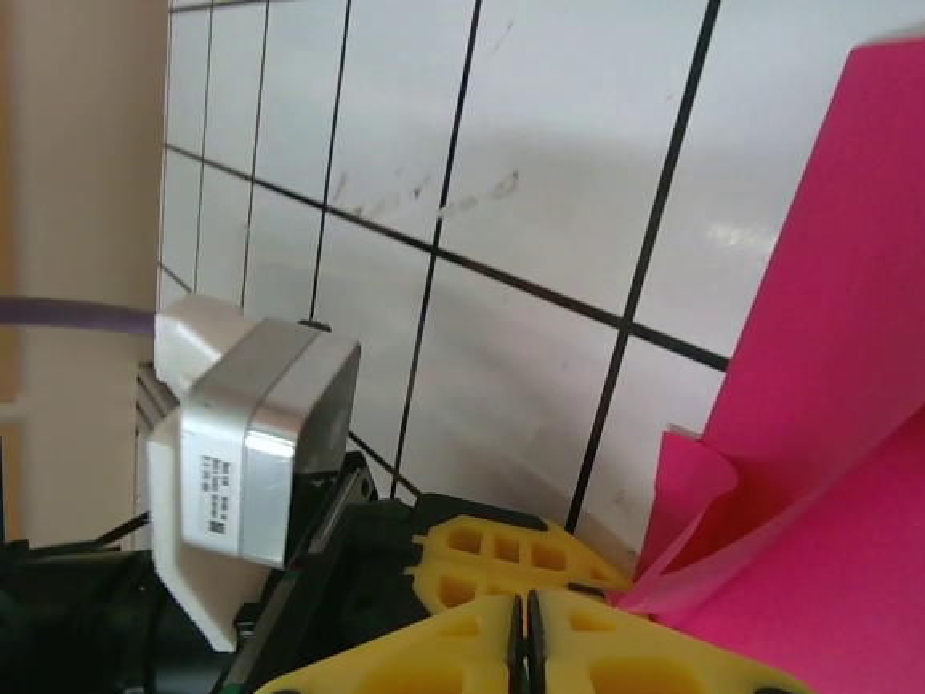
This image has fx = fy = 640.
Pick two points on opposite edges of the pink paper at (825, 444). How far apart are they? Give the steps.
Actual span ~ 13.0 cm
Edges: (825, 122), (825, 693)
Apparent span = 693 - 122 = 571 px
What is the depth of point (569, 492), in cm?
20.5
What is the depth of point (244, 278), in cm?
40.7
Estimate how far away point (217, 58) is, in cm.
42.4
